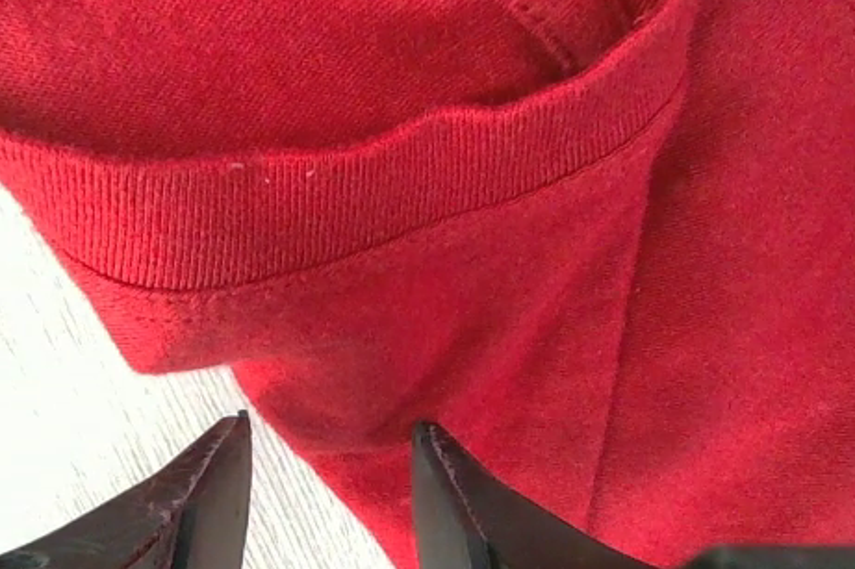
At which pixel can you see the shirt, and how far away, in cm? Don't guess: give "missing" if it isn't shown.

[357, 212], 9.2 centimeters

